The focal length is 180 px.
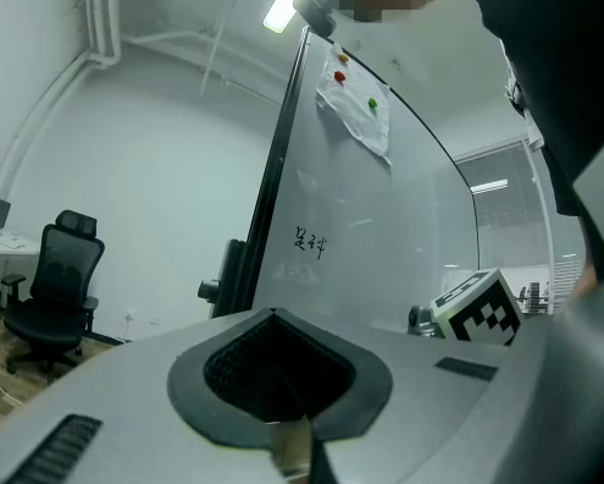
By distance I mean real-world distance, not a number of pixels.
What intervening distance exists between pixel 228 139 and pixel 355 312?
2266 millimetres

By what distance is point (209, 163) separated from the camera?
172.1 centimetres

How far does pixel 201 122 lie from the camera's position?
5.475 ft

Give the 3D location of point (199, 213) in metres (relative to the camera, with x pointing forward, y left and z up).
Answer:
(1.647, 1.022, 0.274)

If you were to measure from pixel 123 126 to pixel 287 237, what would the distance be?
7.507ft

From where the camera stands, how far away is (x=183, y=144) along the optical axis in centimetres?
154.6

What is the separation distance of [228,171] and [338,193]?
1940 mm

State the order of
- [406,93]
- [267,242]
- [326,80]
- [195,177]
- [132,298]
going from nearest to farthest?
[267,242] → [326,80] → [132,298] → [195,177] → [406,93]

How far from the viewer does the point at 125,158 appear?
3.841ft

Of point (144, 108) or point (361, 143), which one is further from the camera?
point (144, 108)

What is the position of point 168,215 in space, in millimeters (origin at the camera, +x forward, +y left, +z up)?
(1469, 1261, 227)

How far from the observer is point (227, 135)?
185.7cm

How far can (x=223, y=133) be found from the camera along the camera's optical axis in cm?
183.1

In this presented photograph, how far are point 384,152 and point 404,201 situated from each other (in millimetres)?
111

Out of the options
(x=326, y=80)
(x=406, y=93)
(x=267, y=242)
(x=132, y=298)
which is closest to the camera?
(x=267, y=242)

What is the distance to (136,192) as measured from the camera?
126.5 centimetres

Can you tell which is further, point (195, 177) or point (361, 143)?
point (195, 177)

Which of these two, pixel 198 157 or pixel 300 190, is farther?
pixel 198 157

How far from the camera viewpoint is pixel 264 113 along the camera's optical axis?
2.170 m

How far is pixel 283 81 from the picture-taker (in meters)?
1.936

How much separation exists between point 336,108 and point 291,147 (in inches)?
5.97

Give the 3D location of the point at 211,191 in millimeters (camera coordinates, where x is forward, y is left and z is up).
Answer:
(1730, 942, 523)

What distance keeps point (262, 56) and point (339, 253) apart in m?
2.767
